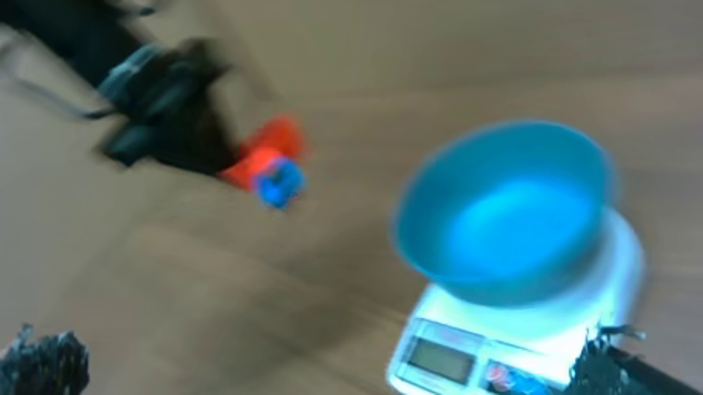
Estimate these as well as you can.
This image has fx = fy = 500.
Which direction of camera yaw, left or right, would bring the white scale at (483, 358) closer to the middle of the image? Right
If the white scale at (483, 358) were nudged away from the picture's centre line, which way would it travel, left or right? Right
